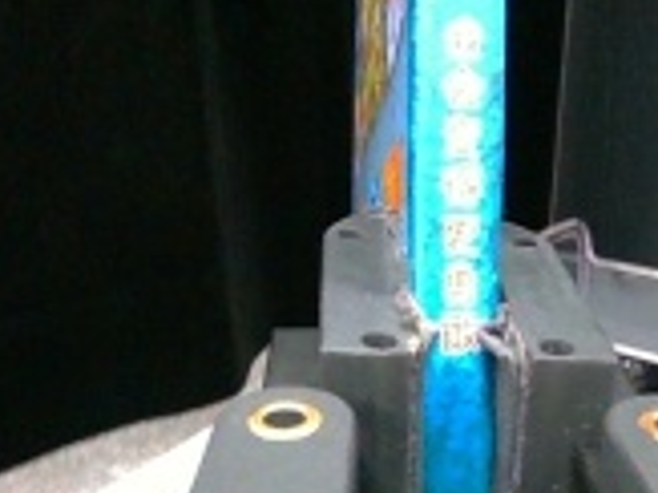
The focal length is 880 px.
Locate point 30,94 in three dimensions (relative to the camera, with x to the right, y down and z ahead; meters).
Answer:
(-0.352, -0.179, 1.050)

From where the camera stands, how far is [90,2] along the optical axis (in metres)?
1.07

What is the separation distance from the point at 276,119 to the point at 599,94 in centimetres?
56.5

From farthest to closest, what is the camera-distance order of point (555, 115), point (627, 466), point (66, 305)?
1. point (555, 115)
2. point (66, 305)
3. point (627, 466)

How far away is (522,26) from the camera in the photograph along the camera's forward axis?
139.9 cm

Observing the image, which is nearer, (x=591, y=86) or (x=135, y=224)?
(x=135, y=224)

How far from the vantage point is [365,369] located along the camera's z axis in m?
0.08

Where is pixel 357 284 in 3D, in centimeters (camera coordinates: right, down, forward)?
(0.3, 0.4, 9.2)

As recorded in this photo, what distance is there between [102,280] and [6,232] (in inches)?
5.81

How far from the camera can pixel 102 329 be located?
118.6 cm

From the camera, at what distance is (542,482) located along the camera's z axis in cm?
8.0

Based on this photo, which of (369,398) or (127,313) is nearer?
(369,398)

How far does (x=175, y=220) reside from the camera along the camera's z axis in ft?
3.98

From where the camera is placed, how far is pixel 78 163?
1.11m

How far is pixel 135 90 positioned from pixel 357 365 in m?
1.10

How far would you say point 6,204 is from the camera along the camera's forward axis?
1.06 m

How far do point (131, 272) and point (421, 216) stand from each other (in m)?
1.14

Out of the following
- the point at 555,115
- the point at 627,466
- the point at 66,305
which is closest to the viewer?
the point at 627,466

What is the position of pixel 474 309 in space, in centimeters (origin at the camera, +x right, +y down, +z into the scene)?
(1.4, 0.6, 8.4)

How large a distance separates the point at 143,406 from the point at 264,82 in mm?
492

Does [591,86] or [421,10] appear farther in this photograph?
[591,86]

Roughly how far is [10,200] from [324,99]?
0.48m

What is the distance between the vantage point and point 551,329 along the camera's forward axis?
0.268 feet
